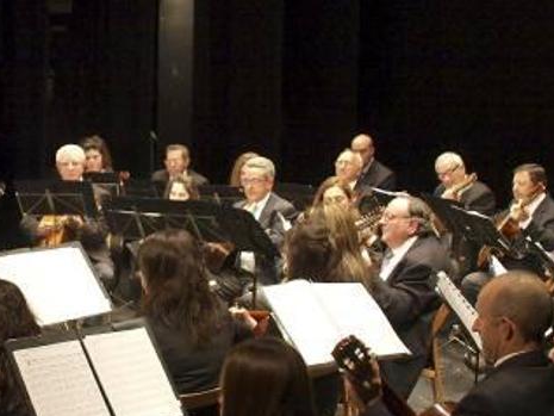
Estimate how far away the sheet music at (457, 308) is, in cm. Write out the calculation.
Edges: (436, 278), (482, 342)
Physical size: about 27.6 cm
Size in pixels = sqrt((482 - 436)^2 + (342 - 278)^2) = 79 px
Focal length: about 1400 px
Depth = focal length * physical size / size in pixels = 1400 * 27.6 / 79 = 489.1 cm
